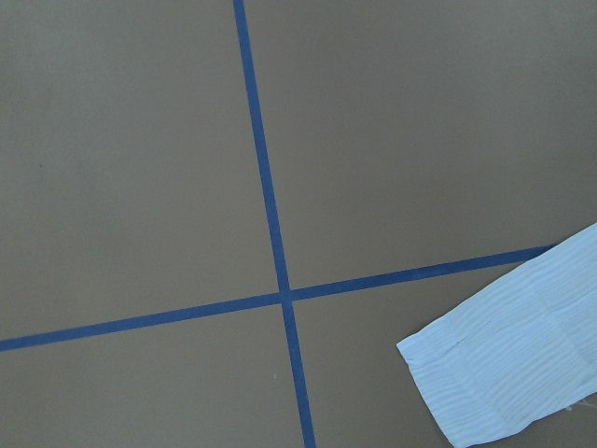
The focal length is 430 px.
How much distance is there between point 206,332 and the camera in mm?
393

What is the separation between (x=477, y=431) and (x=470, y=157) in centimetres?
23.9

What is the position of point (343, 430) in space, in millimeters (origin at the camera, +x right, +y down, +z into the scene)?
(39, 179, 380)

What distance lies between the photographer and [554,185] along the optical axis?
385mm

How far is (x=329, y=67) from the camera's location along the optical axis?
0.404 meters

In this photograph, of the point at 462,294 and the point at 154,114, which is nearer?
the point at 462,294

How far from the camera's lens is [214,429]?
0.386 m

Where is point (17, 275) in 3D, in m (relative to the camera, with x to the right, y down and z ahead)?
(-0.264, 0.046, 0.406)

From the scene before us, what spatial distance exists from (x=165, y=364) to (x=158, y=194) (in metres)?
0.155

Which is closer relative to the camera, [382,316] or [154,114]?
[382,316]

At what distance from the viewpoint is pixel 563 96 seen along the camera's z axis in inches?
15.37

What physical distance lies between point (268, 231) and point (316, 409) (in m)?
0.164

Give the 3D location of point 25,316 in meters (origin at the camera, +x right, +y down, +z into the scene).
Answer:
(-0.254, 0.084, 0.403)

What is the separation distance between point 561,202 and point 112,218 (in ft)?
1.336

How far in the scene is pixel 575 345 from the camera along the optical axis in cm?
37.4

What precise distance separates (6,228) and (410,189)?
1.249 ft

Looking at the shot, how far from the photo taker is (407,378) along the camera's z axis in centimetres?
38.1

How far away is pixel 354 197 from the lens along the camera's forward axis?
39.4 centimetres

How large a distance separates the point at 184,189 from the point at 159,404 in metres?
0.197

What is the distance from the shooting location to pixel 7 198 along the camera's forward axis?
0.412 metres
